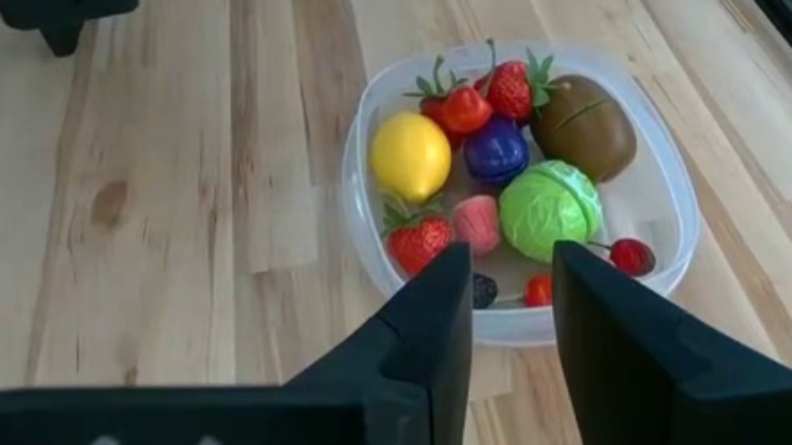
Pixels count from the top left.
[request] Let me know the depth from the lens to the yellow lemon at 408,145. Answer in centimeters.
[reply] The camera is 30.5 cm from the yellow lemon at 408,145.
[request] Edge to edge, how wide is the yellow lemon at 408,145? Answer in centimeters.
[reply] My estimate is 4.6 cm.
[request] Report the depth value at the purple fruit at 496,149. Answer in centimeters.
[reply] Roughly 31.3 cm.
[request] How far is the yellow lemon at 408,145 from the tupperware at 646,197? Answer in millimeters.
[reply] Roughly 148 mm.
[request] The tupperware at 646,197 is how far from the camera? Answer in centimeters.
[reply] Roughly 34.9 cm.
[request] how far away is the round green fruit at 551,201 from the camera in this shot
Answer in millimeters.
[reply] It's about 289 mm away.
